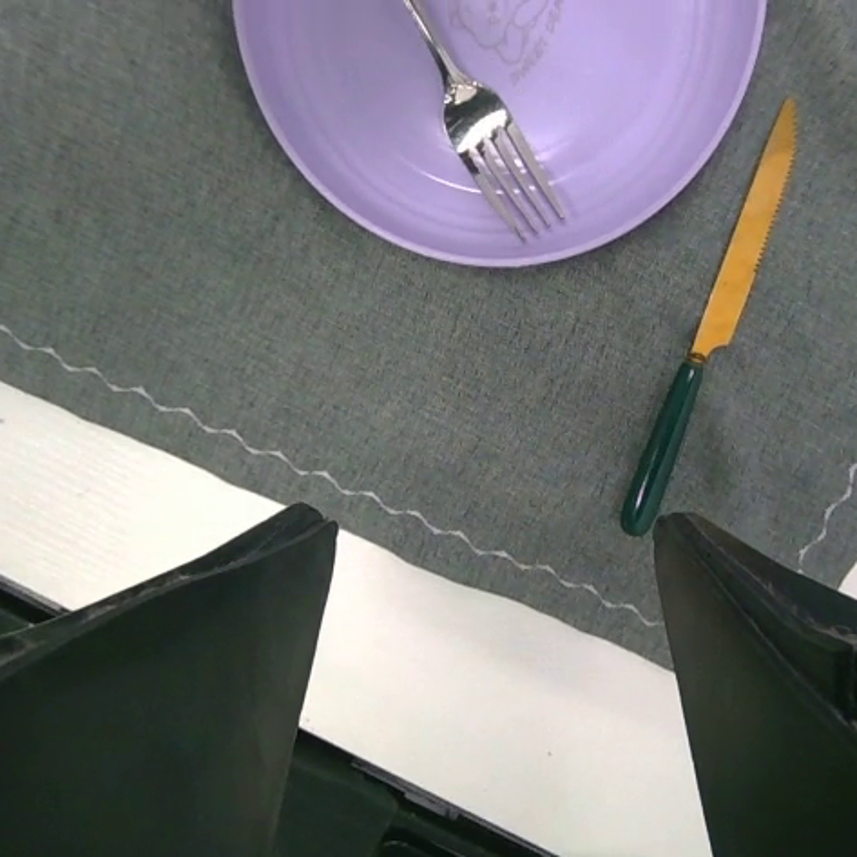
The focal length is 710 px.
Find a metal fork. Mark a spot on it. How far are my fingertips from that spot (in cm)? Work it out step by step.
Where the fingertips would meet: at (490, 519), depth ≈ 14.9 cm
Metal fork: at (484, 134), depth ≈ 29.2 cm
Ahead = object depth - fingertip depth = 29.2 - 14.9 = 14.3 cm
Right of the fingertips ≈ -0.5 cm
Down from the fingertips ≈ -14.0 cm
Distance = sqrt(ahead^2 + right^2 + down^2) = sqrt(14.3^2 + (-0.5)^2 + (-14.0)^2) = 20.0 cm
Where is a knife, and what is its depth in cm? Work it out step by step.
Location: (751, 236)
Opposite edges: (632, 533), (796, 123)
Apparent span = sqrt((796 - 632)^2 + (533 - 123)^2) = 442 px
Actual span ≈ 19.0 cm
Distance from the camera = focal length * actual span / apparent span = 710 * 19.0 / 442 = 30.5 cm
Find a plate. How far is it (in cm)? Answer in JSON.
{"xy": [622, 91], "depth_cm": 29.0}
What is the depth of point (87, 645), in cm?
7.2
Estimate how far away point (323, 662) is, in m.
0.346
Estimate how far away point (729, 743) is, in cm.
10.1
